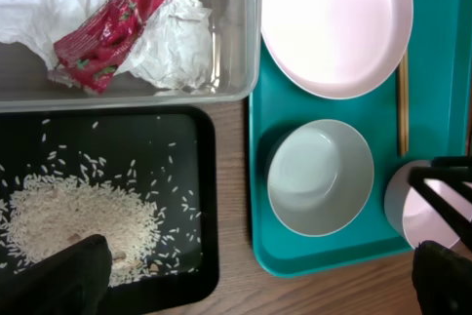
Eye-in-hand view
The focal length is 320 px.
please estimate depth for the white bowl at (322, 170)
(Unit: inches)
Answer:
14.5
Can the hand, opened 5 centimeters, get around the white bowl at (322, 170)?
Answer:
Nope
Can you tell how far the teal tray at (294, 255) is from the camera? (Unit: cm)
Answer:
37.6
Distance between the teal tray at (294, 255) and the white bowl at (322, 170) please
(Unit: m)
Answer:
0.107
